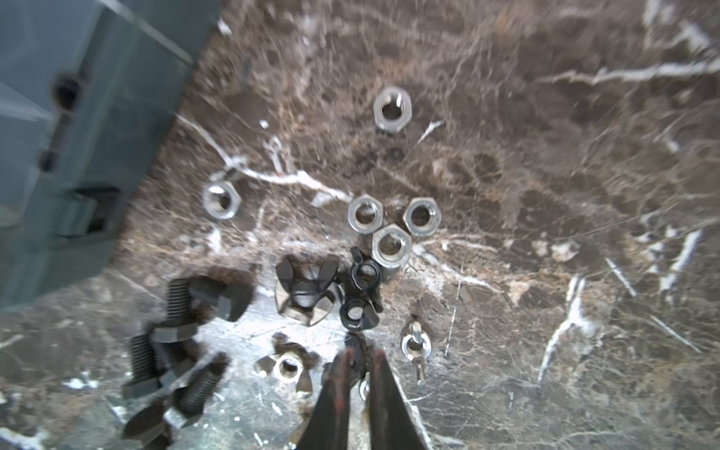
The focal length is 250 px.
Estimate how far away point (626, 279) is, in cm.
15.9
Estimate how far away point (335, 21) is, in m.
0.15
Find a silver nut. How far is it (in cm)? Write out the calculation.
Pixel: (391, 107)
Endpoints: (373, 111), (411, 108)
Size in the image = sqrt((411 - 373)^2 + (111 - 108)^2) = 38 px
Actual size: about 2.2 cm
Distance from the camera = focal length * actual size / size in the image = 250 * 2.2 / 38 = 14.5 cm
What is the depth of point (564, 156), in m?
0.15
